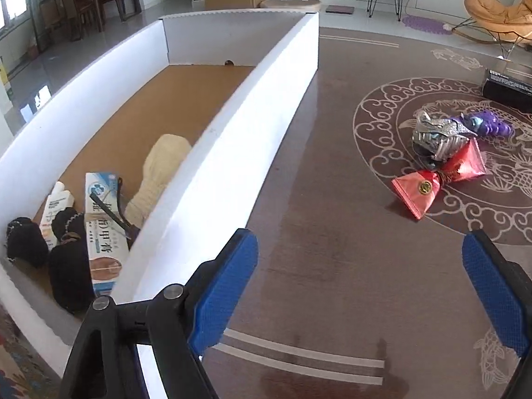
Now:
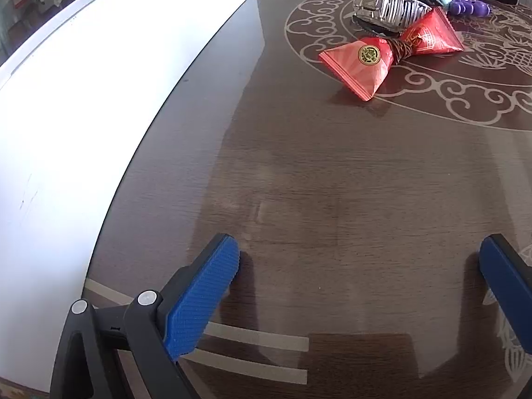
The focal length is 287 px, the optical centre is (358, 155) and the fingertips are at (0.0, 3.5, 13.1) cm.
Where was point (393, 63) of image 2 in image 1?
[438, 190]
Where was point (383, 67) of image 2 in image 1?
[432, 195]
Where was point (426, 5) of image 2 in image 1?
[465, 137]
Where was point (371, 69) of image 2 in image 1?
[425, 197]
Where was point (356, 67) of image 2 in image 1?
[415, 194]
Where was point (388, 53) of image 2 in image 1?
[436, 185]
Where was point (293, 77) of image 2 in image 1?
[367, 189]
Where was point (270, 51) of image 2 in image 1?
[346, 156]
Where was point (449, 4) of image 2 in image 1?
[480, 126]
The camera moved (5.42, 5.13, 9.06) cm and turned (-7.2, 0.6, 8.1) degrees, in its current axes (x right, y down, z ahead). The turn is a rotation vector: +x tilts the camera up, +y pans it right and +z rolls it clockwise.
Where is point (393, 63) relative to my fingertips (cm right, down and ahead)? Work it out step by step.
Same point in image 1: (438, 190)
Lens distortion: small
Corrected for the turn = (438, 190) rotated by (7.2, -0.6, -8.1) degrees = (436, 143)
Disparity in y = 143 - 63 = 80 px
Pixels from centre = 143 - 155 = -12 px
Depth = (focal length * move down - pixels from centre * move ahead) / disparity = (287 * 5.13 - (-12) * 9.06) / 80 = (1472.31 - (-108.72)) / 80 = 1581.03 / 80 = 19.8 cm
Right of the camera ~ 2.5 cm
Down from the camera ~ -6.7 cm
From the fingertips = (right, down, depth) - fingertips = (2.5, -6.7, 19.8) - (0.0, 3.5, 13.1) = (2.5, -10.2, 6.7) cm
Between the fingers? no
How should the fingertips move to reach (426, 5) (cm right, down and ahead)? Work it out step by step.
Same point in image 1: (465, 137)
Lens distortion: too large to triangulate
Depth ~ 20.8 cm
Right of the camera ~ 5.6 cm
Down from the camera ~ -12.4 cm
From the fingertips = (right, down, depth) - fingertips = (5.6, -12.4, 20.8) - (0.0, 3.5, 13.1) = (5.6, -15.9, 7.7) cm
Between the fingers? no
